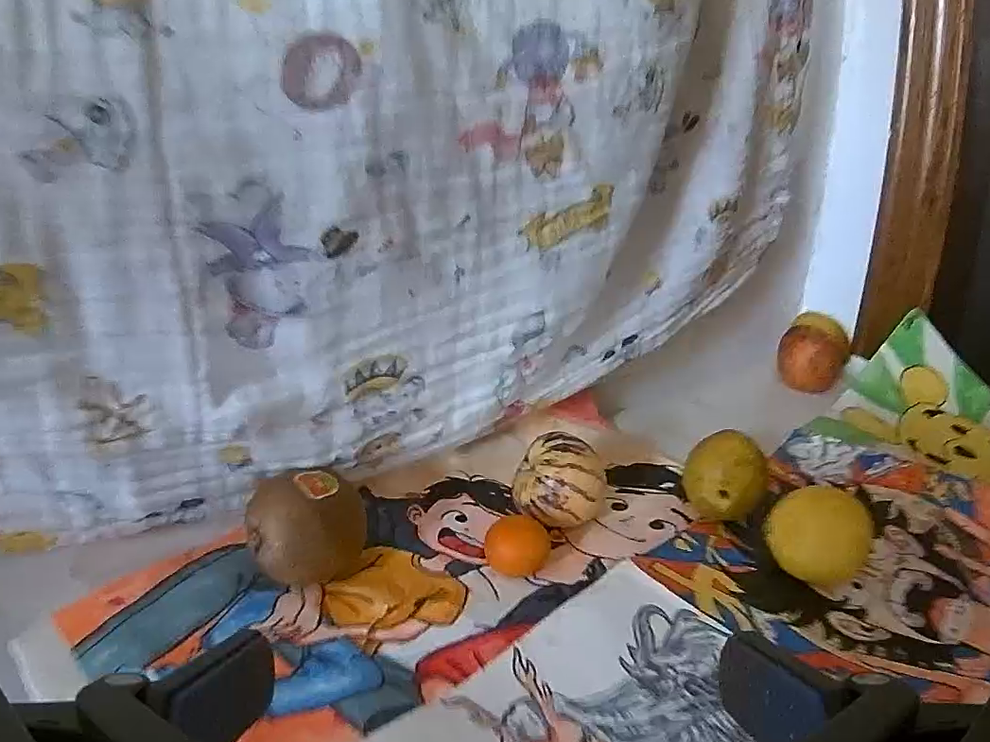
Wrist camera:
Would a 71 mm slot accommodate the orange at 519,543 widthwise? Yes
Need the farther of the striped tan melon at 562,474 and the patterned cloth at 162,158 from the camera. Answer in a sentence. Given the striped tan melon at 562,474 and the patterned cloth at 162,158, the farther one from the lens is the striped tan melon.
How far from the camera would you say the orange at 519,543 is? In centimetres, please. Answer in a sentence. The orange at 519,543 has a depth from the camera of 35.4 cm.
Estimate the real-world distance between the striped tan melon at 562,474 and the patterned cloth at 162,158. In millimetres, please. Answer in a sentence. distance from the striped tan melon at 562,474 to the patterned cloth at 162,158 is roughly 252 mm
